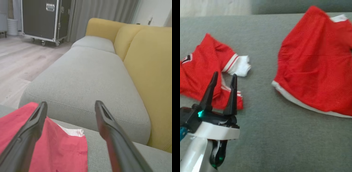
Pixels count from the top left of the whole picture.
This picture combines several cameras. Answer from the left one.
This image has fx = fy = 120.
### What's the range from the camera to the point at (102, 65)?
33.3 in

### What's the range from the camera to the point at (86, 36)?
93.4 in

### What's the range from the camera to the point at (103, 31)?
93.7 in

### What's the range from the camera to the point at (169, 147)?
17.0 in

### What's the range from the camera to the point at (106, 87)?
22.8 in

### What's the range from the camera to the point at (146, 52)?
32.8 in

